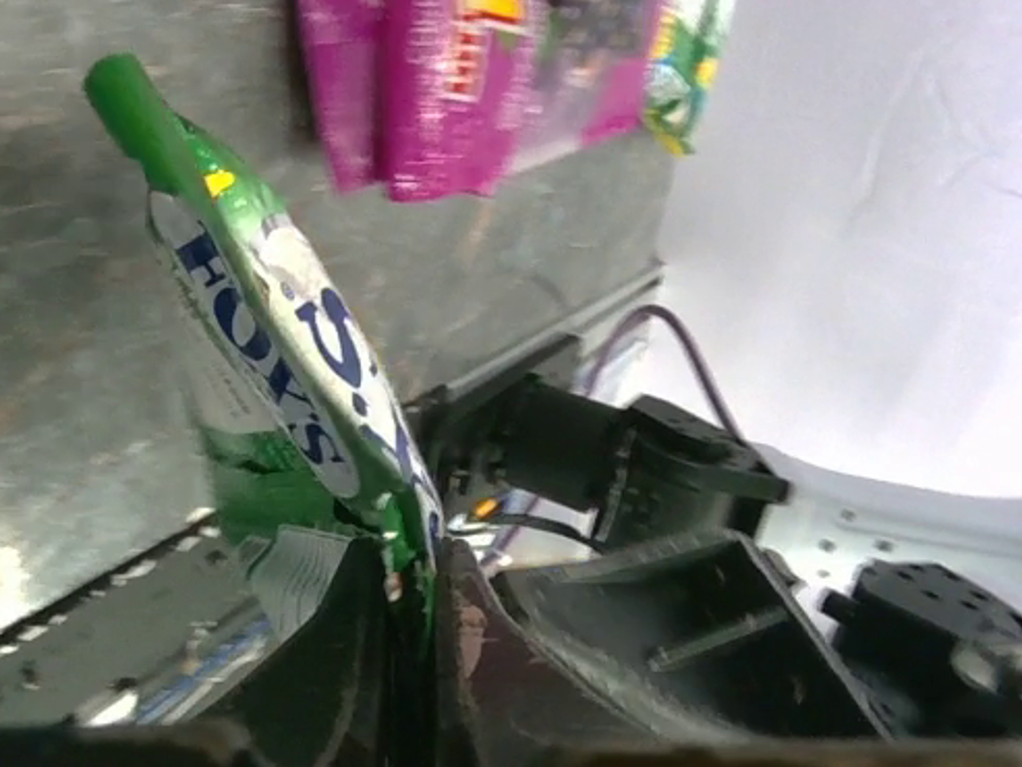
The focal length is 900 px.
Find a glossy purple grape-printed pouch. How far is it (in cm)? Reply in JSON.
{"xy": [341, 5], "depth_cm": 24.4}
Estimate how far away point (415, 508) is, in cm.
13.2
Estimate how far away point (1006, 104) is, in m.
0.601
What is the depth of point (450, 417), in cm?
44.5
